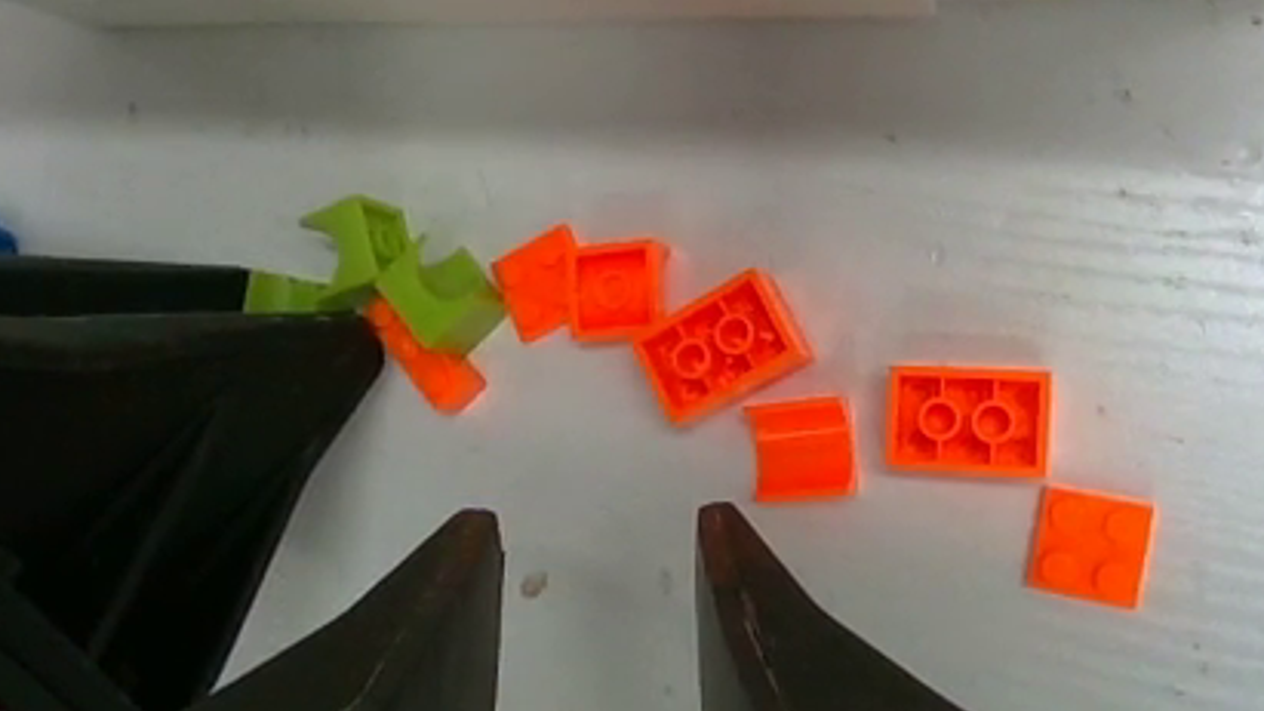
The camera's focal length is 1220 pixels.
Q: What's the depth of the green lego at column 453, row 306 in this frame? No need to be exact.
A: It's about 0.21 m away.
